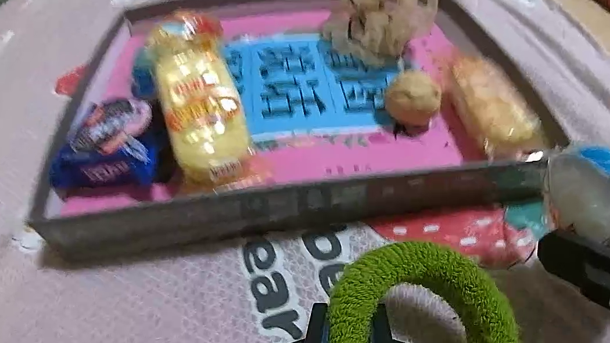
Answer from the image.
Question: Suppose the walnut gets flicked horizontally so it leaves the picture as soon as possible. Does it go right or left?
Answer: right

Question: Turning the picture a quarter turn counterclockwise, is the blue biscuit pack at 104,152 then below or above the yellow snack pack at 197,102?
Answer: below

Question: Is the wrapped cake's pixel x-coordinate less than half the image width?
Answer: no

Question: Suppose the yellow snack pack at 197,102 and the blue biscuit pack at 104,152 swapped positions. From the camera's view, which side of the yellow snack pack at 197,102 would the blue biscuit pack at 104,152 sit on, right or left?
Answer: right

